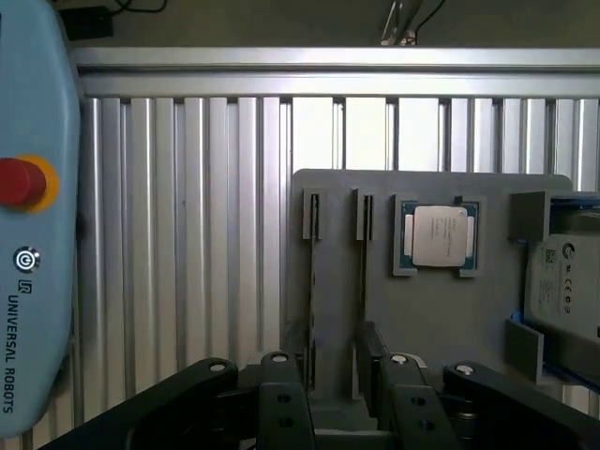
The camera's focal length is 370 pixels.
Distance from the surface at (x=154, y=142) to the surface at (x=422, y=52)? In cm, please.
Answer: 21.3 cm
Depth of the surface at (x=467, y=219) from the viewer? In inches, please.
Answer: 10.1 in
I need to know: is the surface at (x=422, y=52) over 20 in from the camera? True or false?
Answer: false
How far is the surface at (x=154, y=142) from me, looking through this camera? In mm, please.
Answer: 279 mm
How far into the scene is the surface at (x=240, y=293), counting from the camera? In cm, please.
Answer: 28.0 cm
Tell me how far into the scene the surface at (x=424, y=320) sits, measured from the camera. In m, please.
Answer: 0.271 m
